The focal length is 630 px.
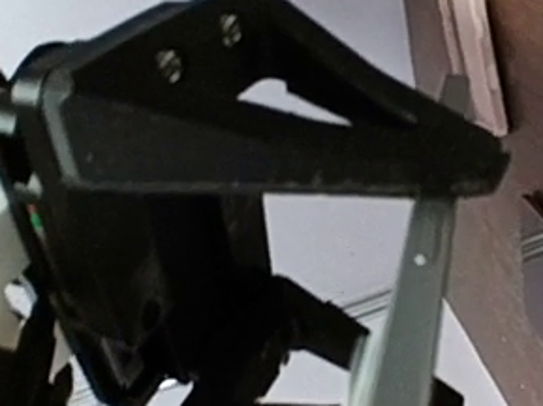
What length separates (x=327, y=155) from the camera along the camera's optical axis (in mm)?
109

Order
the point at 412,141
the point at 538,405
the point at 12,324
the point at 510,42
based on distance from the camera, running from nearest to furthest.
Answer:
the point at 412,141 < the point at 12,324 < the point at 510,42 < the point at 538,405

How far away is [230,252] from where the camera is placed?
18.1cm

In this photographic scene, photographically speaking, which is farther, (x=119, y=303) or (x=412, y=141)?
(x=119, y=303)

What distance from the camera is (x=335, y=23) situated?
2.375ft

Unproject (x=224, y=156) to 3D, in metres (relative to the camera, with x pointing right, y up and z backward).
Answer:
(-0.008, 0.008, -0.111)

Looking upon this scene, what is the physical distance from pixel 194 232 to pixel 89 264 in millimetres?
46

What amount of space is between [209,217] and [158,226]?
2.7cm

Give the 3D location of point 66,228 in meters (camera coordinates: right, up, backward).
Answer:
(-0.043, -0.005, -0.129)

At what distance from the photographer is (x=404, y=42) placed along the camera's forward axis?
74.8 centimetres

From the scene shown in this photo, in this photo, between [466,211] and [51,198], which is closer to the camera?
[51,198]

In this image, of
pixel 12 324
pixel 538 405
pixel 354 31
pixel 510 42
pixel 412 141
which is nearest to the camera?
pixel 412 141

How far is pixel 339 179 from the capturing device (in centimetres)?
11.0

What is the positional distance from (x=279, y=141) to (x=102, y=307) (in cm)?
6.0

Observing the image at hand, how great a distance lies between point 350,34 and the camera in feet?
2.41

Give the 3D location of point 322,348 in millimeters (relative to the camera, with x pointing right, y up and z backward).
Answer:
(15, -44, -188)

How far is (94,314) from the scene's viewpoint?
143 millimetres

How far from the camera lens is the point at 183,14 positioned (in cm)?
12.8

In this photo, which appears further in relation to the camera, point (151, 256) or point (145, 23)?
point (151, 256)

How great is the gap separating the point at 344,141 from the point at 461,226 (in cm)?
63.4

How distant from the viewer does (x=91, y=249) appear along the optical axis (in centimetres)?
13.1

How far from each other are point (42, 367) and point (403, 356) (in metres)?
0.08

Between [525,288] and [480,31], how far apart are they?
9.23 inches
